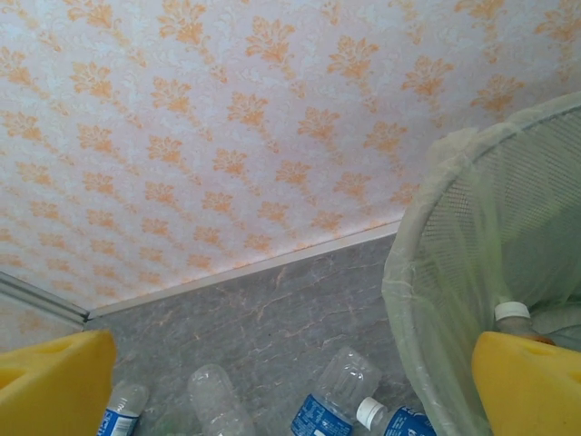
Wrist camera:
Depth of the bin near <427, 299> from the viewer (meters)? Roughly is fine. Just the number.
0.22

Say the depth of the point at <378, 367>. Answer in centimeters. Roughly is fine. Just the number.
47

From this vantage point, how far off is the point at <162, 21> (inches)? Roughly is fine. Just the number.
15

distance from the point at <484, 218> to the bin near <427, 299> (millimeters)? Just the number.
98

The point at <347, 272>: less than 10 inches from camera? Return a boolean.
False

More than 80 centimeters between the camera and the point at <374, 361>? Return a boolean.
False

